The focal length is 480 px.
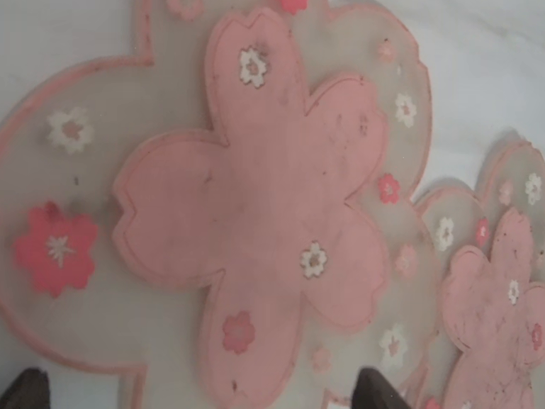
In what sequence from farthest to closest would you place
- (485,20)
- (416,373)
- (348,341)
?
(485,20), (416,373), (348,341)

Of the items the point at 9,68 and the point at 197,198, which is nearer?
the point at 9,68

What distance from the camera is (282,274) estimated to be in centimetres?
14.1

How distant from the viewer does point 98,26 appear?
0.322ft

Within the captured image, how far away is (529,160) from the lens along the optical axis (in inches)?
9.60

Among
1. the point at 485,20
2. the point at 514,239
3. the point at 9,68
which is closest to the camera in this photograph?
the point at 9,68

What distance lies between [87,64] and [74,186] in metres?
0.025

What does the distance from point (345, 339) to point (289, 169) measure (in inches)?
2.16

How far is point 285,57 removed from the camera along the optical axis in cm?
13.6

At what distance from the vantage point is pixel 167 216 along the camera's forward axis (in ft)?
0.375

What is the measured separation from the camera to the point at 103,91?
0.100 meters

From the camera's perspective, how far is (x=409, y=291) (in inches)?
7.19

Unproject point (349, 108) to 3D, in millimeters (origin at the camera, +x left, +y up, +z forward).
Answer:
(-24, 29, 156)

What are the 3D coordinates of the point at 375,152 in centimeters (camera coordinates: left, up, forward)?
(-3.3, 1.7, 16.6)

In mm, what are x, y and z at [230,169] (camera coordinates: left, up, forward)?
(12, 9, 126)

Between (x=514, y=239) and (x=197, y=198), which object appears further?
(x=514, y=239)

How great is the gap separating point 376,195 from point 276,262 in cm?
4.8

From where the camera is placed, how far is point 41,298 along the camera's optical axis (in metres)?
0.096

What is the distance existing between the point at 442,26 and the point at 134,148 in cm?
14.1

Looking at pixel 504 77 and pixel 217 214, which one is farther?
pixel 504 77

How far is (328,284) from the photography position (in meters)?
0.155

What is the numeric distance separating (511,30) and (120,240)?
0.208 metres

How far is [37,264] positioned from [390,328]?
4.81 inches
